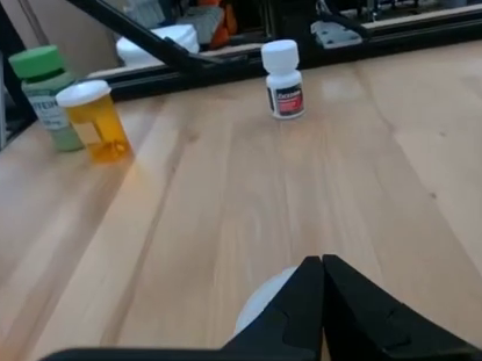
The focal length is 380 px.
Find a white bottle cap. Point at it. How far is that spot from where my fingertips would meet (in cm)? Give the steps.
Where the fingertips would meet: at (320, 269), depth ~ 10.9 cm
White bottle cap: at (280, 49), depth ~ 31.1 cm
Forward = object depth - fingertip depth = 31.1 - 10.9 = 20.2 cm
Right of the fingertips ~ -1.4 cm
Down from the fingertips ~ -14.8 cm
Distance = sqrt(forward**2 + right**2 + down**2) = sqrt(20.2**2 + (-1.4)**2 + (-14.8)**2) = 25.1 cm
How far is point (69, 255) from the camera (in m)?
0.234
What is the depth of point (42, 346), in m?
0.179
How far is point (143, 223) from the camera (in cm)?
24.9
